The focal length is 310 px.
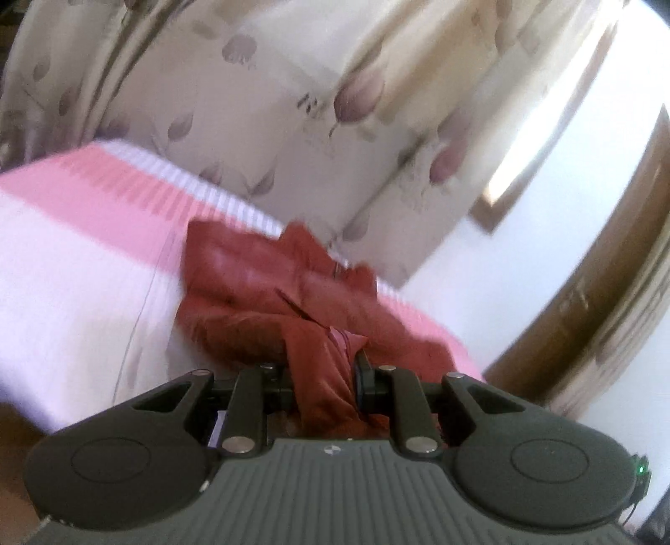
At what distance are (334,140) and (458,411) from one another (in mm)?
659

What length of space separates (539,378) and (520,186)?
101.3cm

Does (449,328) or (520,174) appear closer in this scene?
(520,174)

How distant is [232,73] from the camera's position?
55.3 centimetres

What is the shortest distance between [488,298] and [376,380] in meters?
1.04

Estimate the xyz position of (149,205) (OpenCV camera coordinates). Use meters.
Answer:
(-0.309, -0.126, 0.459)

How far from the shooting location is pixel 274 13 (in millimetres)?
480

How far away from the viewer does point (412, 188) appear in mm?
718

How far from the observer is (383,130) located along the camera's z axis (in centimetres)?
64.1

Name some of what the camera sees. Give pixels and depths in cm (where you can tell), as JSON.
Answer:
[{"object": "cream curtain", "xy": [267, 96], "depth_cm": 59.3}, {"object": "red garment", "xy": [259, 277]}, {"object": "bed", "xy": [76, 268], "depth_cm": 26.3}]

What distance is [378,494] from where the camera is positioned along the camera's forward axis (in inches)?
1.81

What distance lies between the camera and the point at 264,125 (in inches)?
24.71

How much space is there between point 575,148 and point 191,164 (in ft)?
3.79

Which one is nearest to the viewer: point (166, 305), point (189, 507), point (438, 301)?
point (189, 507)

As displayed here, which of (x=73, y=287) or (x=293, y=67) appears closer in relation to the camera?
(x=73, y=287)

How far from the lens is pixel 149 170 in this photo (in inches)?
21.96

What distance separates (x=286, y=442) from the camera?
0.06 metres

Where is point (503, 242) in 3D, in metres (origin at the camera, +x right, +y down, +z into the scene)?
(0.555, -0.118, 0.899)
